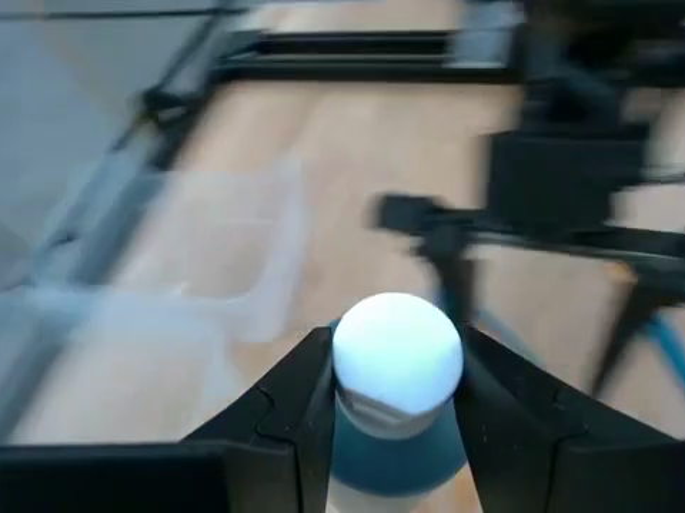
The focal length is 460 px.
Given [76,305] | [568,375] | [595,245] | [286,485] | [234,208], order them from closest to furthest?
1. [286,485]
2. [595,245]
3. [568,375]
4. [76,305]
5. [234,208]

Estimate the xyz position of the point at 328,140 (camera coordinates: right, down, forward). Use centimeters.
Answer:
(-1.4, -12.3, 48.9)

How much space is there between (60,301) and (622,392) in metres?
0.397

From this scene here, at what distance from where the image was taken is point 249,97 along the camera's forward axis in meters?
0.556

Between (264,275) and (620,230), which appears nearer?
(620,230)

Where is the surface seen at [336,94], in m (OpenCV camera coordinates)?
(-0.007, -0.186, 0.532)

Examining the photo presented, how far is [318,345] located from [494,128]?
1.384 feet

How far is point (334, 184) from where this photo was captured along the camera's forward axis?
45.2cm

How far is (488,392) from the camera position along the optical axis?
78 millimetres

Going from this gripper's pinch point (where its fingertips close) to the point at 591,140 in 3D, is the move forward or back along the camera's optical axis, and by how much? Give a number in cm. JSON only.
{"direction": "forward", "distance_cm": 5.5}

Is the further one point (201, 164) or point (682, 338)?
point (201, 164)

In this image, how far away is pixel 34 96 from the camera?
237.9cm

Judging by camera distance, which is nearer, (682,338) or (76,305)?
(682,338)

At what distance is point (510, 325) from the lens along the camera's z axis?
1.115 ft

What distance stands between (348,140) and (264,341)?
23.2cm

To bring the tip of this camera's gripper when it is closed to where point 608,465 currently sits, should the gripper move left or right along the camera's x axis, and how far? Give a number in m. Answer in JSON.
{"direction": "right", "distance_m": 0.018}

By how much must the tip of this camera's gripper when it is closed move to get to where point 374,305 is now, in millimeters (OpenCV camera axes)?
(-4, -9, -7)

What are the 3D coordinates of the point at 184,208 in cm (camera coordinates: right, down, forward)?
(-15.9, -4.8, 46.6)

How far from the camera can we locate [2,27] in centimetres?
291.0

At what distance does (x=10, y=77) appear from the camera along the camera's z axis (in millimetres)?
2540

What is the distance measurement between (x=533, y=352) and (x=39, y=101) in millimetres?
2763

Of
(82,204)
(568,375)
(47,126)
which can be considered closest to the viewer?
(568,375)

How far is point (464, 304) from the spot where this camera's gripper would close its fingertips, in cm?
14.6

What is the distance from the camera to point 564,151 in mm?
167

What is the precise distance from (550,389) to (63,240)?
0.406 meters

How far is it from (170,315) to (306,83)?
0.355 metres

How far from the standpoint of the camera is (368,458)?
4.15 inches
